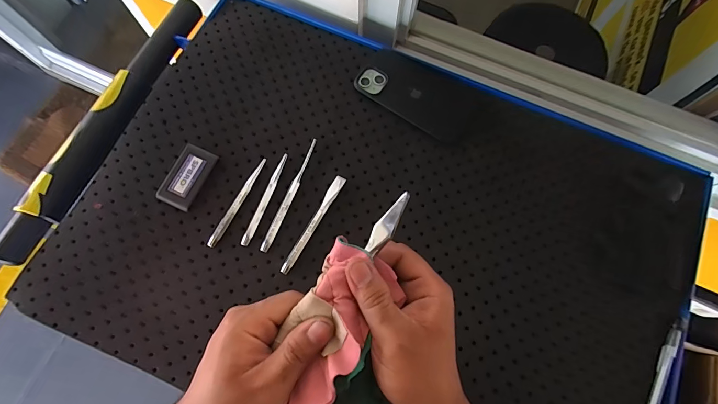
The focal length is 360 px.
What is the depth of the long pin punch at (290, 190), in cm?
42.9
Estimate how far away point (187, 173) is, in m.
0.409
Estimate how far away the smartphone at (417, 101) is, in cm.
46.4
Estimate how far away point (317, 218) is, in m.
0.408
